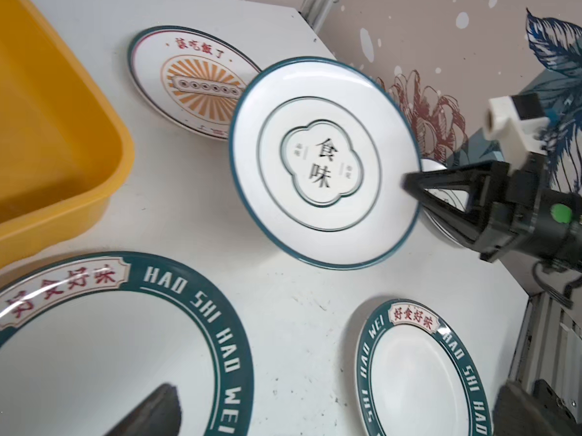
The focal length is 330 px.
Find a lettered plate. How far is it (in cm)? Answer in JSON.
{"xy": [323, 142], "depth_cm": 29.0}
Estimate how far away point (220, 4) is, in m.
0.544
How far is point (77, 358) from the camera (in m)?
0.214
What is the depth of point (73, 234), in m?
0.236
